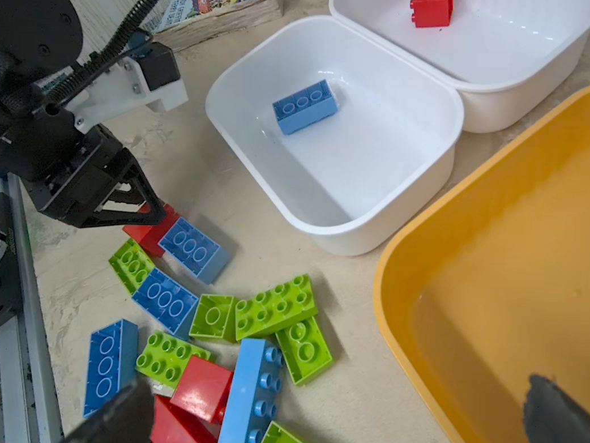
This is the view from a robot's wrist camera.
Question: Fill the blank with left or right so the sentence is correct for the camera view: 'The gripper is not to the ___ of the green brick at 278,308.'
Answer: left

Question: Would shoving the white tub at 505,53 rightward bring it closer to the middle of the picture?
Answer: no

